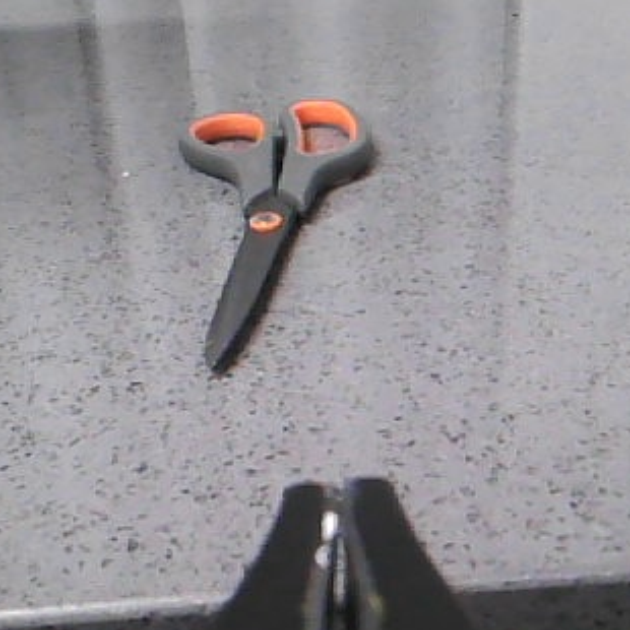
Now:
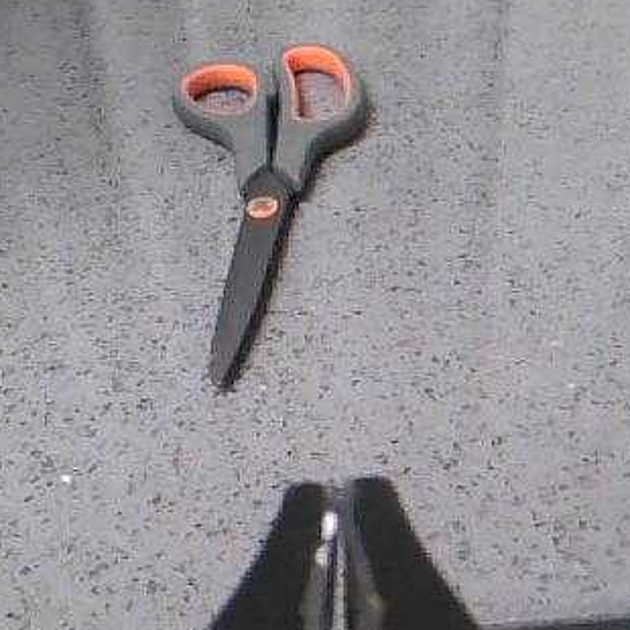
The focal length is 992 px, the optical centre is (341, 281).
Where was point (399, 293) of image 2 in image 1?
[404, 296]
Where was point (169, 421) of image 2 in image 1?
[160, 401]
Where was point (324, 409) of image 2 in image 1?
[324, 391]
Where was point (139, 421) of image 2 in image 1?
[128, 401]
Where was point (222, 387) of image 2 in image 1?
[217, 372]
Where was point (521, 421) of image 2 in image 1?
[533, 401]
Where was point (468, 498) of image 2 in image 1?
[477, 468]
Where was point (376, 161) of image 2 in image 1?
[382, 193]
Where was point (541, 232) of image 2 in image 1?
[550, 247]
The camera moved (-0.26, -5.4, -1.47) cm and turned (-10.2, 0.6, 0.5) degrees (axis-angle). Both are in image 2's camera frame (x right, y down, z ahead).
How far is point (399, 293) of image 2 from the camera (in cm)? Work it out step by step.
In image 1: (404, 296)
Lens distortion: small
Without the rotation = (404, 296) rotated by (10.2, -0.6, -0.5) degrees = (394, 117)
Shift in y = 117 − 293 = -176 px
Pixels from centre = 117 − 281 = -164 px
Depth = (focal length × move down − pixels from centre × move ahead) / shift = (992 × (-5.4) − (-164) × (-1.47)) / (-176) = (-5356.8 − 241.08) / (-176) = -5597.88 / (-176) = 31.8 cm
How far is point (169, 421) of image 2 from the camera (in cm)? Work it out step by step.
In image 1: (160, 401)
Lens distortion: small
Without the rotation = (160, 401) rotated by (10.2, -0.6, -0.5) degrees = (151, 225)
Shift in y = 225 − 421 = -196 px
Pixels from centre = 225 − 281 = -56 px
Depth = (focal length × move down − pixels from centre × move ahead) / shift = (992 × (-5.4) − (-56) × (-1.47)) / (-196) = (-5356.8 − 82.32) / (-196) = -5439.12 / (-196) = 27.8 cm
